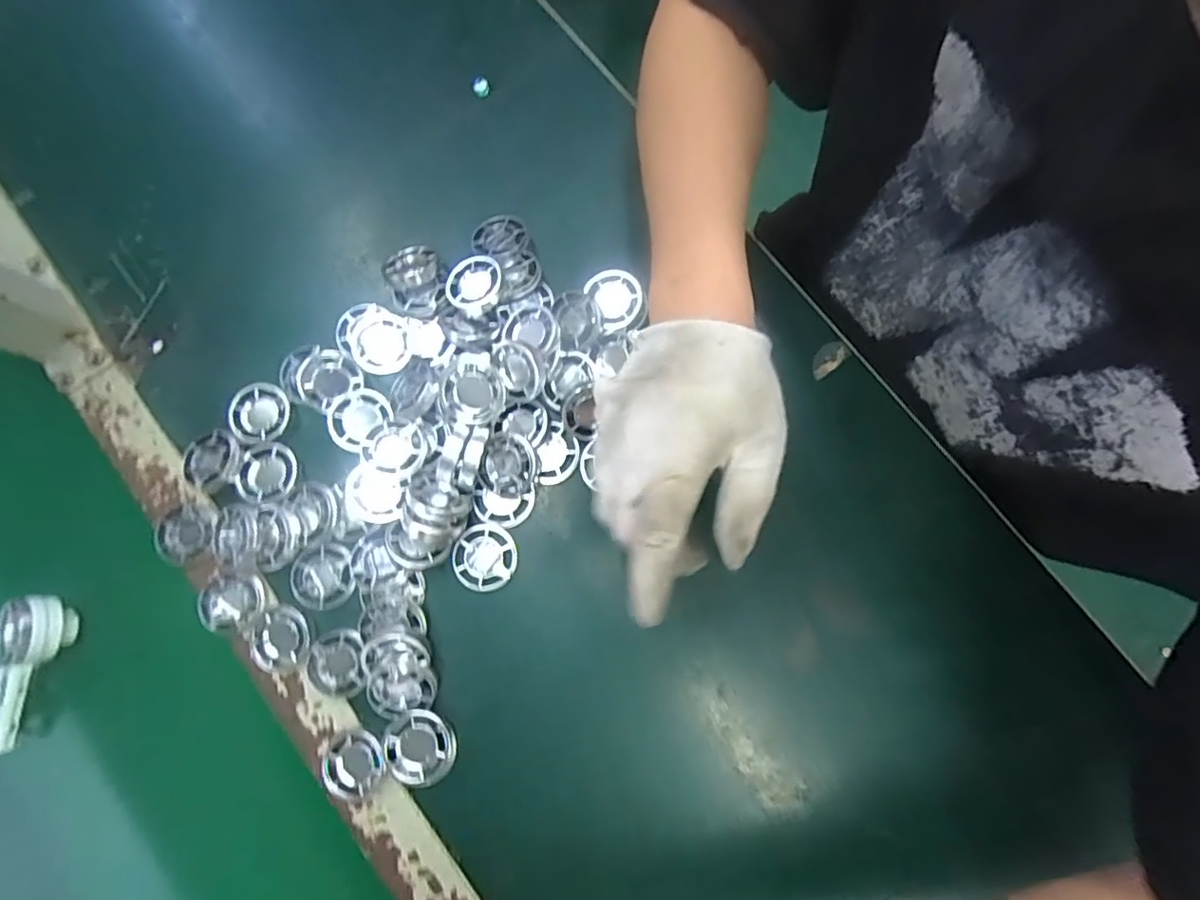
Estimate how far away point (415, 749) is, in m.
0.331
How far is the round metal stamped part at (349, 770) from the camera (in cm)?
34.5
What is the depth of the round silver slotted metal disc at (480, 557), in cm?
35.8
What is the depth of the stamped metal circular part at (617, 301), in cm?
37.6
